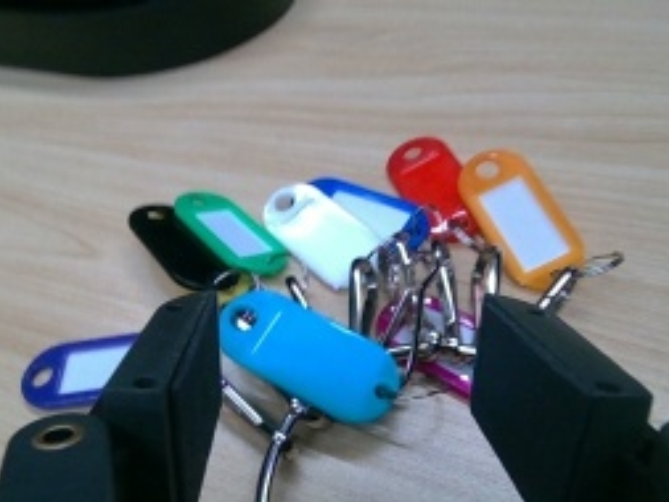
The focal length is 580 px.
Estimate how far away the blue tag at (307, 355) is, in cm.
14.1
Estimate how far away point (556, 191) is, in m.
0.187
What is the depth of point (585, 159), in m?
0.195
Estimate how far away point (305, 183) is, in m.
0.203
